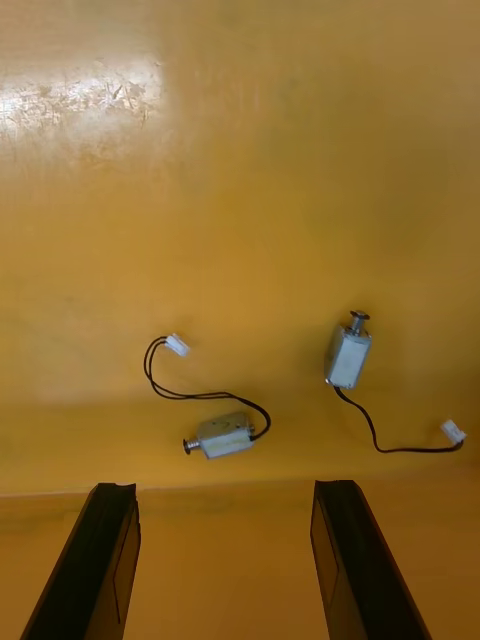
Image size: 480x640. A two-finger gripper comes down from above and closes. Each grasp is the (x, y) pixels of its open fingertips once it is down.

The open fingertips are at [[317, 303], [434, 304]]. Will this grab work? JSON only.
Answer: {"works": false, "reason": "slips"}

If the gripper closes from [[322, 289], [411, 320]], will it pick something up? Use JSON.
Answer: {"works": false, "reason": "slips"}

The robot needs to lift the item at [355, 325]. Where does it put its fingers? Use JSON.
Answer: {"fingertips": [[301, 335], [390, 352]]}

